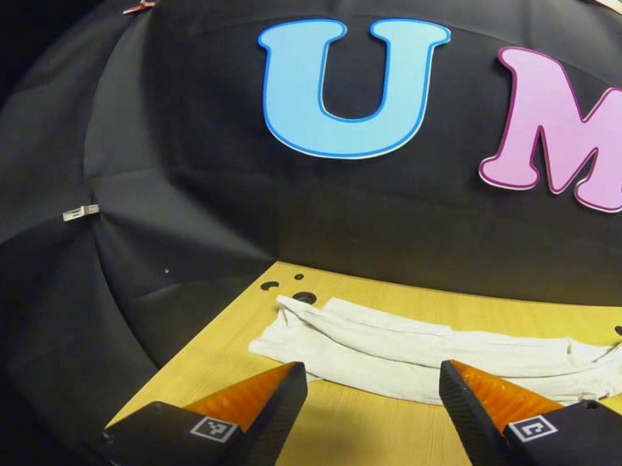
(1) what depth is the trousers located at (425, 354) at
(in mm) Answer in JSON.
Solution: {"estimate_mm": 390}
(2) Going by depth from the camera, is the spot at (286, 67) the nearer one relative to the spot at (531, 123)? Answer in JSON.
Solution: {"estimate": false}
(3) Out of the spot at (270, 79) and the spot at (373, 294), which is closer in? Answer in JSON.
Solution: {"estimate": "spot at (270, 79)"}
(4) What's the as-the-crow-flies distance from the spot at (270, 79) to the trousers located at (425, 354)? (in mm) Answer in JSON.
Solution: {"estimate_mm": 626}
(5) Do you think the spot at (459, 111) or the spot at (187, 84) is closer to the camera? Answer in JSON.
Solution: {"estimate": "spot at (459, 111)"}
(6) Say whether the spot at (317, 188) is located less than 250 millimetres from the camera that shot this. Answer in JSON.
Solution: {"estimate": false}
(7) Please determine how far apart the spot at (459, 111) and the spot at (373, 294) are. (in mm) Answer in JSON.
Solution: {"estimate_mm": 470}
